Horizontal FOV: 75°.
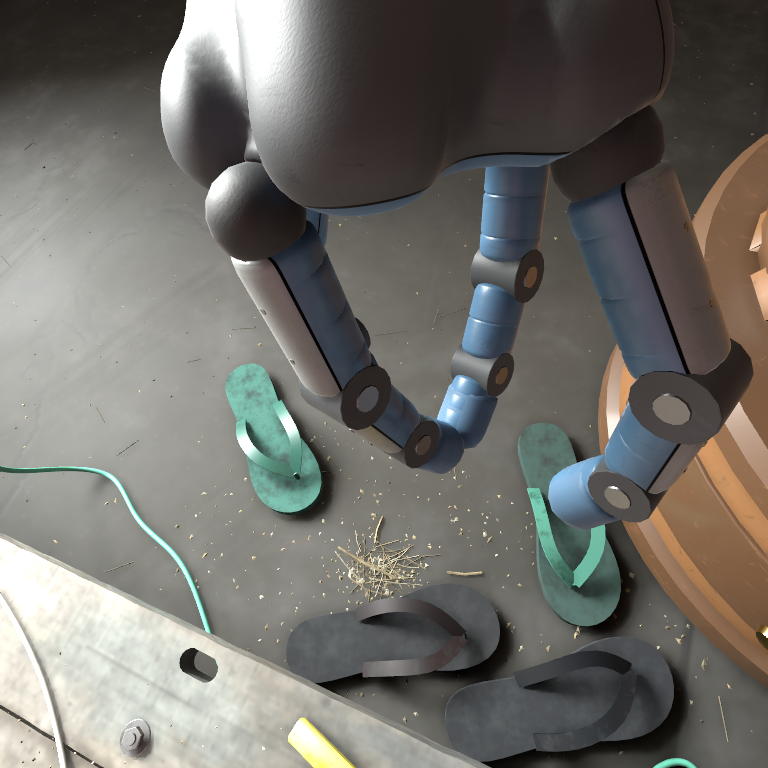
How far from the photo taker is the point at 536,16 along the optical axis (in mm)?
93

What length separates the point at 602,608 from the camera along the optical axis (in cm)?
54.1

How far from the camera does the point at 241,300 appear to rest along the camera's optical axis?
0.800 meters

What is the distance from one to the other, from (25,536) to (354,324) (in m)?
0.723

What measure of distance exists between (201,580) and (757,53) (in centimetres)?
131.7

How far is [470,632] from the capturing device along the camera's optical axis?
54.2 cm

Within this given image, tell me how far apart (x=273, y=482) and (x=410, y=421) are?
50.3cm

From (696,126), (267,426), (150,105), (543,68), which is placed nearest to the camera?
(543,68)

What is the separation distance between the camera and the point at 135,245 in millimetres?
880

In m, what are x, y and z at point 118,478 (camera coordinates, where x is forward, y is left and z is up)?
(0.680, 0.361, -0.128)

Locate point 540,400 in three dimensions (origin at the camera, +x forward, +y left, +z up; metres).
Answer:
(0.672, -0.210, -0.022)

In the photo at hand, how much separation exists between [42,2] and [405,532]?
1669 mm

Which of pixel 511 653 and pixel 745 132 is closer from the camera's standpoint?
pixel 511 653

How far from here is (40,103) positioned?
1.109 m

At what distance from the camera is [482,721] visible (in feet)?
1.658

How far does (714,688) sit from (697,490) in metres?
0.245

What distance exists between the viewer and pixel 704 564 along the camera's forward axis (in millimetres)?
459

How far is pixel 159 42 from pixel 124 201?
52.3 cm

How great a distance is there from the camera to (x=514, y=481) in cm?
62.6

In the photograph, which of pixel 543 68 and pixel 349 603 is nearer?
pixel 543 68

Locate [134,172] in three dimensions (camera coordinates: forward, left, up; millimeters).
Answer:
(970, 483, 410)

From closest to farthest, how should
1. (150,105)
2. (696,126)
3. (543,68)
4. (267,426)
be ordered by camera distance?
1. (543,68)
2. (267,426)
3. (696,126)
4. (150,105)

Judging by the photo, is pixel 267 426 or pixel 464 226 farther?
pixel 464 226
